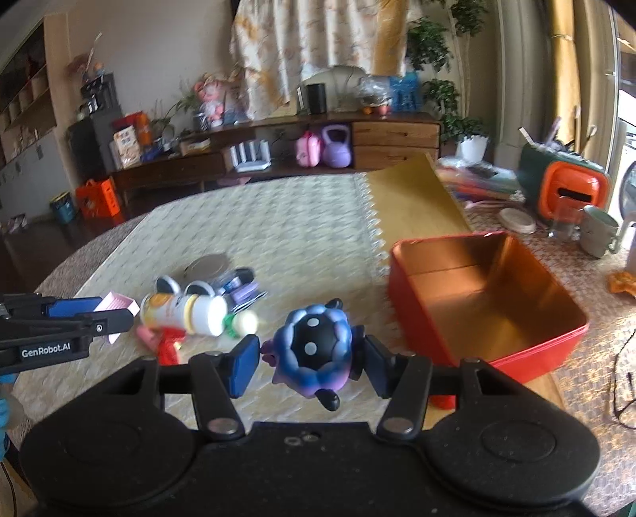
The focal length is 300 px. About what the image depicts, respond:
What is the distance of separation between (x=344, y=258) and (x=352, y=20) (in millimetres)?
1713

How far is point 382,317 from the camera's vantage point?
0.327m

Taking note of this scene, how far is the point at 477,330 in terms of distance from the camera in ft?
0.951

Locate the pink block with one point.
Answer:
(115, 304)

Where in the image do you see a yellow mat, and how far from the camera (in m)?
[409, 203], 0.554 m

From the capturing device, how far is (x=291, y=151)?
6.452 ft

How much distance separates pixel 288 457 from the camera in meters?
0.048

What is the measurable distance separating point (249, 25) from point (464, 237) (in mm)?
1947

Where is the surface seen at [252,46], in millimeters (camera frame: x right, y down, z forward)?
(-382, -1433, 1463)

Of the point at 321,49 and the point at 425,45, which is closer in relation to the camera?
the point at 425,45

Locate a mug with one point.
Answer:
(600, 230)

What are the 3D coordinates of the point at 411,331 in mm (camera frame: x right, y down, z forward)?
(98, 60, 280)

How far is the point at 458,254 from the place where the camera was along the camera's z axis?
1.149ft

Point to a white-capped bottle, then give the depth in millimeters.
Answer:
(183, 314), 303 millimeters

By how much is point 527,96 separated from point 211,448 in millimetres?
1868

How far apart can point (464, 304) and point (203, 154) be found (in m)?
1.926

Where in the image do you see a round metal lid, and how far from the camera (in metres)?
(209, 266), 0.402 metres

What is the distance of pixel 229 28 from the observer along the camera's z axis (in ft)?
4.853

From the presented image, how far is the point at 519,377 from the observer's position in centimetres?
21.3

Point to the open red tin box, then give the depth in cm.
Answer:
[488,302], 32.0 cm

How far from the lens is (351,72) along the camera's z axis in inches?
63.98

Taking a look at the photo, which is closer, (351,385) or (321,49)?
(351,385)

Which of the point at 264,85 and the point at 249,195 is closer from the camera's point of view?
the point at 249,195
